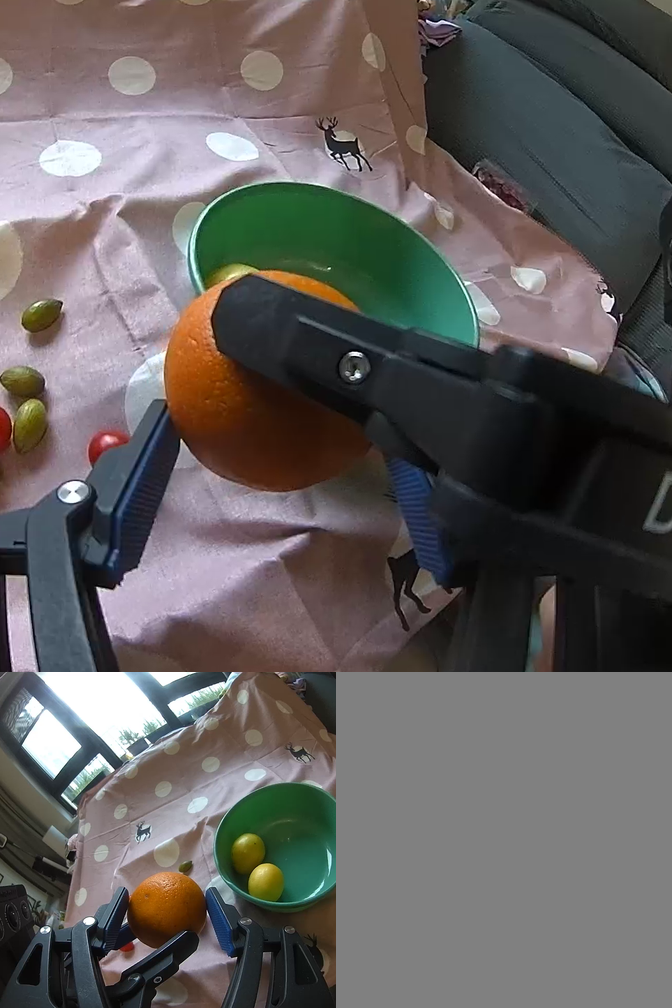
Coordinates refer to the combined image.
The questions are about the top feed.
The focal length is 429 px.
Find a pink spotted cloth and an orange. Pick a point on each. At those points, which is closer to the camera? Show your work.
Pink spotted cloth: pixel (76, 110), depth ~ 43.4 cm
Orange: pixel (248, 395), depth ~ 8.9 cm
Compare the depths: 8.9 < 43.4
Answer: orange
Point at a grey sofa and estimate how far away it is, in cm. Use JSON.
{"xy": [565, 122], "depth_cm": 64.5}
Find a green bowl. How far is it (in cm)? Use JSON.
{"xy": [397, 291], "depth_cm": 35.9}
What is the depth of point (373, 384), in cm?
6.3
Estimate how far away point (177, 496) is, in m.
0.206
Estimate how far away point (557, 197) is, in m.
0.625
